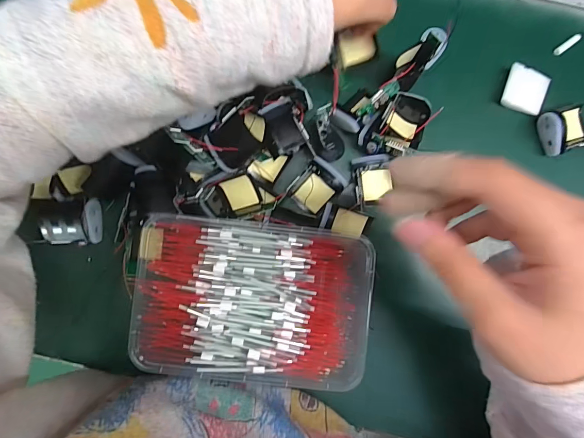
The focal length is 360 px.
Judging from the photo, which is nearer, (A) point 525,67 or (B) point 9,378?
(B) point 9,378

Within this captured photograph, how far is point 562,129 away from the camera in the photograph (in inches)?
11.36

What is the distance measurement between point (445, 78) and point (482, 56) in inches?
1.37

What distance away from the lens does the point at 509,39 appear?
0.31m

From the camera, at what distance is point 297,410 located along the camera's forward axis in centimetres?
28.0

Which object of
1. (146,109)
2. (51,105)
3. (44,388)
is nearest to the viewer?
(51,105)

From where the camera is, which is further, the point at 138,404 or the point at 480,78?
the point at 480,78

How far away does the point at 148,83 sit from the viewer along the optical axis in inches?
7.03

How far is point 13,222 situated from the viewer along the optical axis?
0.641 feet

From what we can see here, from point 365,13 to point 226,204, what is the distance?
16.6 cm

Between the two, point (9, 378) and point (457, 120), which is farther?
point (457, 120)

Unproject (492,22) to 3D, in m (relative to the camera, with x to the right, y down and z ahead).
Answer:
(0.173, -0.169, 0.307)

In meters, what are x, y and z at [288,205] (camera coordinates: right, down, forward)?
(-0.003, -0.011, 0.310)

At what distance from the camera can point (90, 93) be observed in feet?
0.55

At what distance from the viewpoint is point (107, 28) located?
0.16 meters

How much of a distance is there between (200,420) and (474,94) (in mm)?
344

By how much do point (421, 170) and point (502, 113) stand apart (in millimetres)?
227

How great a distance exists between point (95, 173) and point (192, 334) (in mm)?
147

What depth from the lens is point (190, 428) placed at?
0.763 feet

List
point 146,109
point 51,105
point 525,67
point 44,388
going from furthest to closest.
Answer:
point 525,67
point 44,388
point 146,109
point 51,105

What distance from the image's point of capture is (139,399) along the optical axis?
23.4 cm

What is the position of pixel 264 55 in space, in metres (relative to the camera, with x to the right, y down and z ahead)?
(-0.015, -0.092, 0.200)

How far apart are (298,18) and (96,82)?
0.356 feet
